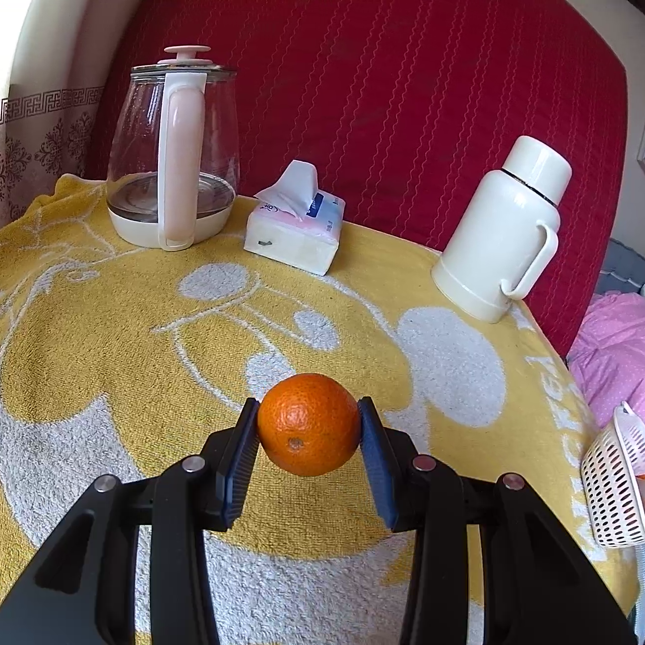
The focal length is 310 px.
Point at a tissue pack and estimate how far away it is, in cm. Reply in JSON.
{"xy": [294, 228], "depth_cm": 28.6}
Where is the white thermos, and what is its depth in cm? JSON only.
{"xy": [500, 228], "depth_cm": 29.2}
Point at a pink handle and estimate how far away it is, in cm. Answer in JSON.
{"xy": [173, 149], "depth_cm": 17.3}
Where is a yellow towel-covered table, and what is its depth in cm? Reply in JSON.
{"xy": [89, 357], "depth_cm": 16.4}
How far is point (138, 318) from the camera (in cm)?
20.0
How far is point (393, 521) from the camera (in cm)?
6.5
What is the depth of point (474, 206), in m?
0.324
